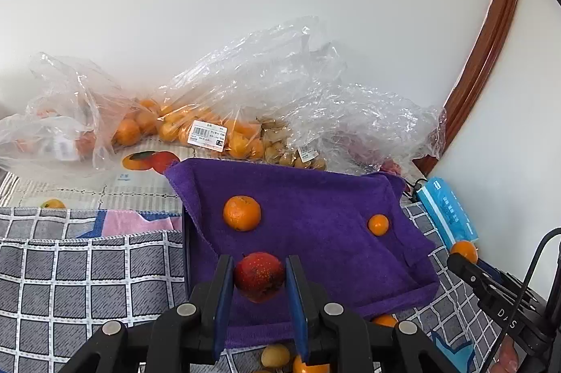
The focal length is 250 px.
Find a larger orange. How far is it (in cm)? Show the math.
Position in the image: (241, 211)
Endpoints: (222, 213), (260, 213)
Size in pixels = 260 − 222 = 38 px
Physical size ≈ 4.1 cm
Depth = focal length × physical size / size in pixels = 250 × 4.1 / 38 = 27.0 cm
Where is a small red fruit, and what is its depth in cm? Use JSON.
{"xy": [259, 275], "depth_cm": 10.8}
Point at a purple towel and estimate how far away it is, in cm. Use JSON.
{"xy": [315, 213], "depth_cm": 33.6}
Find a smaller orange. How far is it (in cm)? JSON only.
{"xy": [378, 224], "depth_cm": 32.7}
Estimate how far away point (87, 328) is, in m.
0.16
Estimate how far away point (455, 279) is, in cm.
31.3
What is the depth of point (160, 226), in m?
0.26
